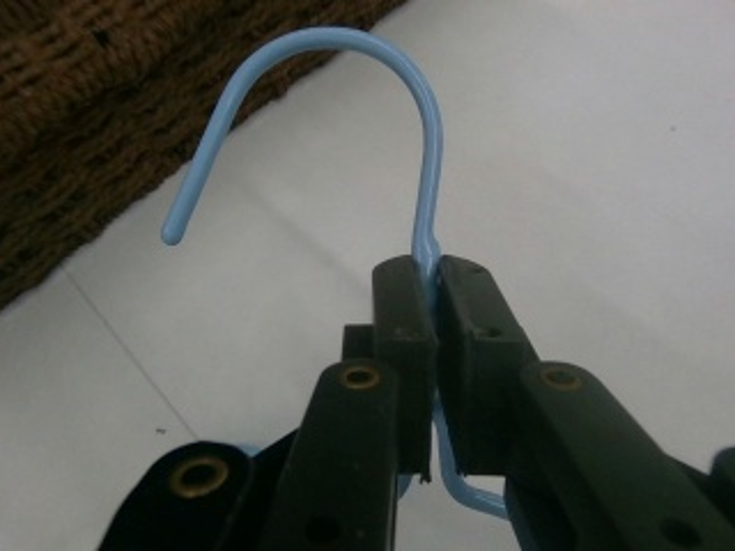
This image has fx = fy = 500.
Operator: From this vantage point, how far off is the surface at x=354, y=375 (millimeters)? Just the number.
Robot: 70
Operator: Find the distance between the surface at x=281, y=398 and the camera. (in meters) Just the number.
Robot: 0.172
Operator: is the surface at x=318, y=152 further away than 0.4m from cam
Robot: no
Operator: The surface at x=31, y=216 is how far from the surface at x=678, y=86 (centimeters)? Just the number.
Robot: 26.0
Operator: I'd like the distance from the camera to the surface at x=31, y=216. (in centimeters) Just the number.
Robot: 17.5
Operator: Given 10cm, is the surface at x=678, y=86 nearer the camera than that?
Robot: no
